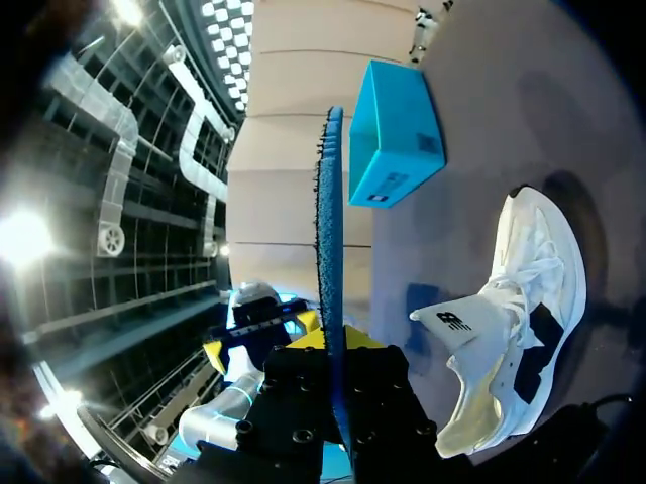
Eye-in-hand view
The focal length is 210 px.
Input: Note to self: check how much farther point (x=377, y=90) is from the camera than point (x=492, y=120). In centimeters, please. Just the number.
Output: 14.1
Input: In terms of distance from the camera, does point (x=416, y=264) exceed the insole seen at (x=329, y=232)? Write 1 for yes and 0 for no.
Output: 1
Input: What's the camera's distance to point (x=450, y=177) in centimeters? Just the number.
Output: 34.6
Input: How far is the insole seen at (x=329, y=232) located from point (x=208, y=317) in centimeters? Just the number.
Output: 774.1
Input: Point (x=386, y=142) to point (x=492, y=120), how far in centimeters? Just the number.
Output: 19.4
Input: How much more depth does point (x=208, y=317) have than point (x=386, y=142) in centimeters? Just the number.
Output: 566.8
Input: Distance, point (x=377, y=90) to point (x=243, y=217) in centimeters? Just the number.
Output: 173.6
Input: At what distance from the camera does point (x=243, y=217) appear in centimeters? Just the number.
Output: 180.9
